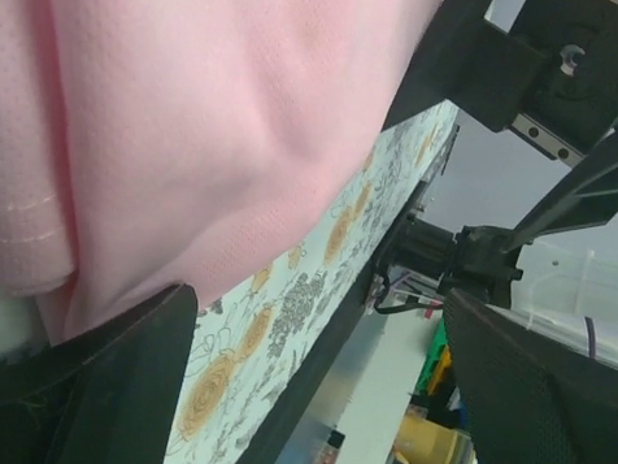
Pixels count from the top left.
Operator: Please determine how far apart the spot at 56,273 and the spot at 127,50 are. Measure in millimeters. A rough figure will do.
Robot: 42 millimeters or so.
Operator: distance from the spot at 207,109 to the spot at 94,248, in millimeters? A rough figure will do.
Robot: The distance is about 34 millimeters.
Operator: Please determine how far apart the spot at 125,248 and the spot at 456,449 are. Measure in millimeters. A rough figure will do.
Robot: Straight line: 3023 millimeters.
Operator: Of the spot at 207,109 and the spot at 456,449, is the latter farther from the camera?
Robot: Yep.
Operator: Is the spot at 94,248 farther from the camera than the spot at 213,451?
Robot: Nope.
Operator: What is the distance between the camera and the spot at 56,273, in millimeters? A rough figure will do.
Robot: The spot at 56,273 sits about 92 millimeters away.
